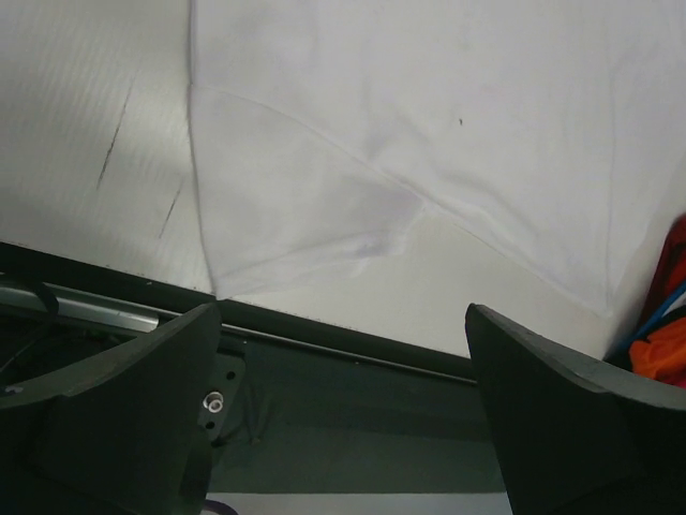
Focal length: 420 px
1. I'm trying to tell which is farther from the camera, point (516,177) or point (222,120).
Point (516,177)
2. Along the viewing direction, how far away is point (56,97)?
About 0.213 metres
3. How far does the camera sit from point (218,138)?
About 0.255 metres
